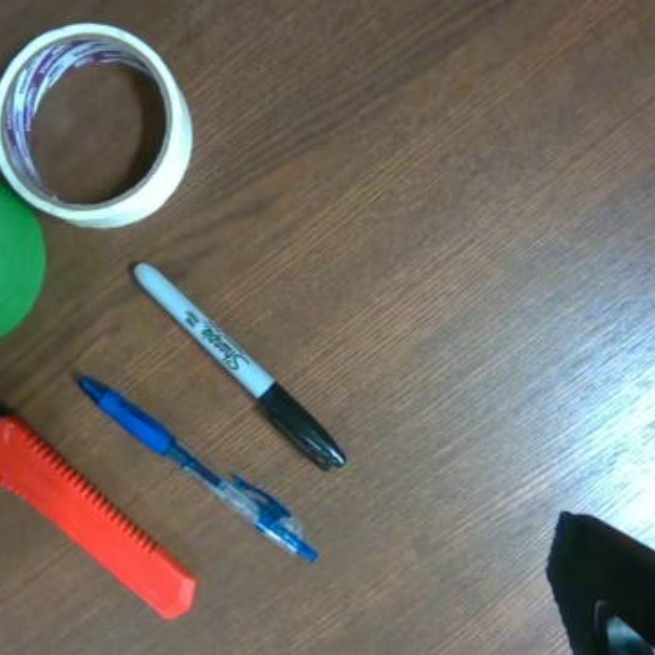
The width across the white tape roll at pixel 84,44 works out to 9 cm.
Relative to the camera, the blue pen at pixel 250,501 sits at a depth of 29 cm.
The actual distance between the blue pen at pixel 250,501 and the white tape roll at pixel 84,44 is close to 23 cm.
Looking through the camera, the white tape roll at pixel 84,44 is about 28 cm away.
